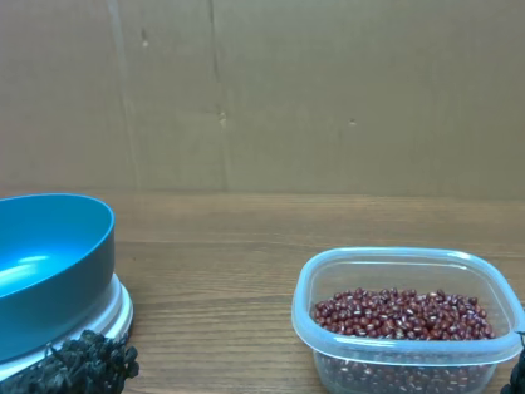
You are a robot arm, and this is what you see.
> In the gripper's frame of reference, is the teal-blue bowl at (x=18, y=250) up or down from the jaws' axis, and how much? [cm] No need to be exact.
12 cm down
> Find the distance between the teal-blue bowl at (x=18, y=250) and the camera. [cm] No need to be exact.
37 cm
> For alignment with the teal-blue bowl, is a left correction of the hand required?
yes
